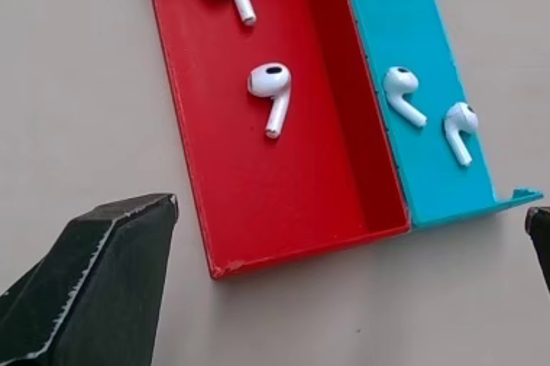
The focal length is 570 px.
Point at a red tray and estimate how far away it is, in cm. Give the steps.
Position in the image: (309, 191)
Opposite edges: (173, 89), (359, 44)
Size in pixels = √((359 - 173)² + (89 - 44)²) = 191 px
Physical size ≈ 7.9 cm
Distance = focal length · physical size / size in pixels = 570 · 7.9 / 191 = 23.6 cm
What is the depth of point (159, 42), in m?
0.234
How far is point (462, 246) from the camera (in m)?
0.264
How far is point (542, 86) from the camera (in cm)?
32.0
